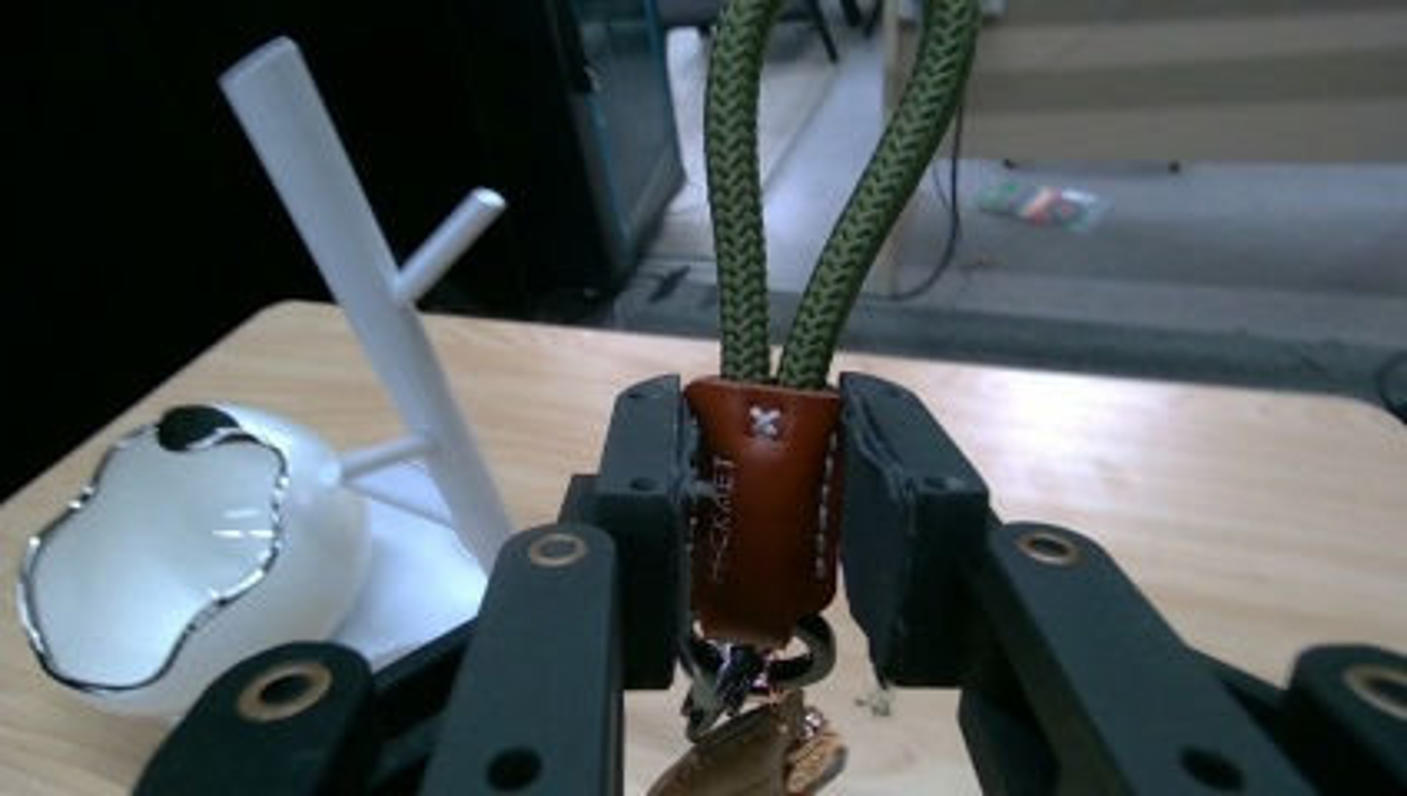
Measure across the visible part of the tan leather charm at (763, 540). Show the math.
Actual span ~ 3.5 cm
Edge pixels: (763, 386), (763, 645)
Span in the image = 645 - 386 = 259 px
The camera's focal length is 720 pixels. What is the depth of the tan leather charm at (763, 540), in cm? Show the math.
Depth = focal length * actual span / span in the image = 720 * 3.5 / 259 = 9.7 cm
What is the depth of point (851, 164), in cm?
213.6
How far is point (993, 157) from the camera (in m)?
1.298
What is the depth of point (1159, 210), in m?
1.696
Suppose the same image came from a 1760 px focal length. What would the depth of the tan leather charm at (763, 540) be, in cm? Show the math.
Depth = focal length * actual span / span in the image = 1760 * 3.5 / 259 = 23.8 cm
